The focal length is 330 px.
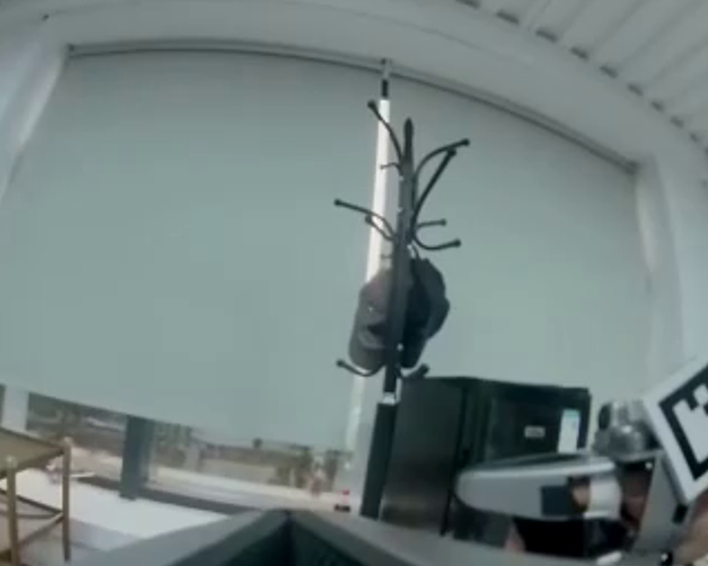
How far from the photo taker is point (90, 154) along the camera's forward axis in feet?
3.86

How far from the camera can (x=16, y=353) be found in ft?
2.89

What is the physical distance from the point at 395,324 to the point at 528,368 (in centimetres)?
95.5

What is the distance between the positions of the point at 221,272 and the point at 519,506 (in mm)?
1186

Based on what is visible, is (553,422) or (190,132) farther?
(190,132)

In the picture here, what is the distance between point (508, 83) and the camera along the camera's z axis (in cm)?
172.6

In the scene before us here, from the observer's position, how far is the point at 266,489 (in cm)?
112.9

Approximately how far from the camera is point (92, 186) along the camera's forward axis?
1.14 metres

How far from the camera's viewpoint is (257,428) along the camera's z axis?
1077mm

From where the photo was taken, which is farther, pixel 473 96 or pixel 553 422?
pixel 473 96

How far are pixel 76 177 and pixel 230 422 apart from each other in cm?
125.6

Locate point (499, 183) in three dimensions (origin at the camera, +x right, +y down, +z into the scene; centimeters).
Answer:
(70.6, -48.0, 162.6)

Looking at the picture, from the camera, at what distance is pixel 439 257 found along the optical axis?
1420 mm

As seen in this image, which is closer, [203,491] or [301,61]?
[203,491]

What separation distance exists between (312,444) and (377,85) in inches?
65.67

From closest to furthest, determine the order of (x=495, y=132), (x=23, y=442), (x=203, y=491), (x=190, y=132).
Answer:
(x=23, y=442)
(x=203, y=491)
(x=190, y=132)
(x=495, y=132)

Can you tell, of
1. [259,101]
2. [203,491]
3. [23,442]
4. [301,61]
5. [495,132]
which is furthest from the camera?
[495,132]

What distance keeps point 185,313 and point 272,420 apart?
512 mm

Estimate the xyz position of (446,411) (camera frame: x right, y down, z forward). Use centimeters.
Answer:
(22.8, 29.5, 76.8)

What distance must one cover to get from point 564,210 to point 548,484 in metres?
1.89

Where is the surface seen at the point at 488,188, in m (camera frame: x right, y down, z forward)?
(0.637, -0.448, 1.597)

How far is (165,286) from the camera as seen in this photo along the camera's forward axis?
111.8cm

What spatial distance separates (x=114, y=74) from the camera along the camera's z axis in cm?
131.6
